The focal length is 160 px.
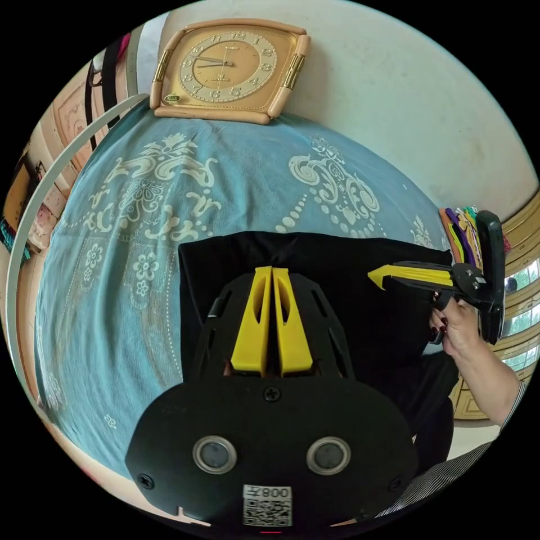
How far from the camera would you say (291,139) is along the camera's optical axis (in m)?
0.431

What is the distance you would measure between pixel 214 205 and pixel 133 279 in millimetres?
208

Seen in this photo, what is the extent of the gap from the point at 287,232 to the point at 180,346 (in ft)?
0.941

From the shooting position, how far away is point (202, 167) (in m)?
0.309

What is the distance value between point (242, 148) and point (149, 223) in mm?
320

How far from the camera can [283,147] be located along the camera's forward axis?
1.328ft

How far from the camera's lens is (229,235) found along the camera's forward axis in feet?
0.845

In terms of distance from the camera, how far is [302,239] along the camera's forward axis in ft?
0.939

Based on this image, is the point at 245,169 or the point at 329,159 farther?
the point at 329,159

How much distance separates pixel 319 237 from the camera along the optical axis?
30.0 cm

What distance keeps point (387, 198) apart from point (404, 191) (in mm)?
279

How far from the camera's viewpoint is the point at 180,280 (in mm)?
235

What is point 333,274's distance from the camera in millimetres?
296

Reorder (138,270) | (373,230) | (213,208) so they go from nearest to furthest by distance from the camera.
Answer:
(138,270) → (213,208) → (373,230)

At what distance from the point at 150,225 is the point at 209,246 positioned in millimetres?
146

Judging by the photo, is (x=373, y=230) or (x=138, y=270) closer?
(x=138, y=270)

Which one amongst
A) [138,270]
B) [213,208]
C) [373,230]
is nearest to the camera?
[138,270]

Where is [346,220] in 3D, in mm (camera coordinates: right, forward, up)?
(200, 382, 145)

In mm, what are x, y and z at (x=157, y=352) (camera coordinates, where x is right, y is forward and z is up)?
(-182, 194, -124)

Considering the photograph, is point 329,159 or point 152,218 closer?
point 152,218

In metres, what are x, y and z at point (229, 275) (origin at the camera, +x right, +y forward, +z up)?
(-0.063, 0.230, -0.001)

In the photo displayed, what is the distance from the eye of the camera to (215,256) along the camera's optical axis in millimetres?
233

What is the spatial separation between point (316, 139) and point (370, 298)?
2.001ft
